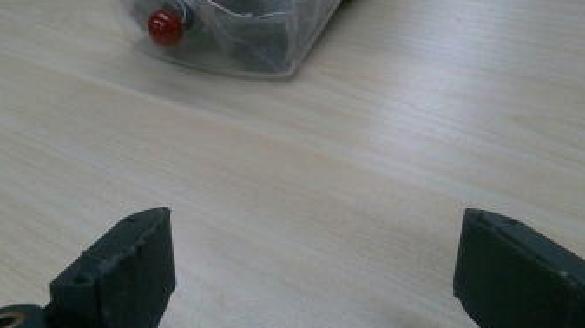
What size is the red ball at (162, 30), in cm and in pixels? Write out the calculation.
Physical size ≈ 1.6 cm
Edges: (154, 39), (177, 16)
Size in the image = √((177 - 154)² + (39 - 16)²) = 33 px
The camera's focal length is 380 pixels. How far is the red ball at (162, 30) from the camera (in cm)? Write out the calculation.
Distance = focal length · physical size / size in the image = 380 · 1.6 / 33 = 18.4 cm
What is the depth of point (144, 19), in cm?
20.3
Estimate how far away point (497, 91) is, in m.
0.20
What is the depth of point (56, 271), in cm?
14.0
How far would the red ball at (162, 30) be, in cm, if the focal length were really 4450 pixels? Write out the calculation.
Distance = focal length · physical size / size in the image = 4450 · 1.6 / 33 = 215.8 cm
